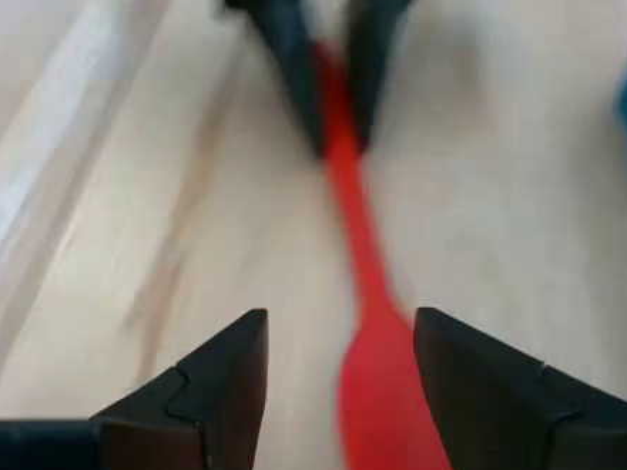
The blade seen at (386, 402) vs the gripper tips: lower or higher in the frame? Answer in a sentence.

The blade seen at (386, 402) is lower in the frame.

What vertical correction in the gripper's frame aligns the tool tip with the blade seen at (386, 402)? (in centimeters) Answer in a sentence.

Move the gripper 3.4 cm down.

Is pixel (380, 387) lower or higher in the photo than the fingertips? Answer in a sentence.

In the photo, pixel (380, 387) appears lower than the fingertips.

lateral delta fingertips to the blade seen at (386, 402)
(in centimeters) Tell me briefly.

Estimate: 1.6 cm right.

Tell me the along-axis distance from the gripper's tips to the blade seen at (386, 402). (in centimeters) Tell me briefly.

1.6 cm or so.

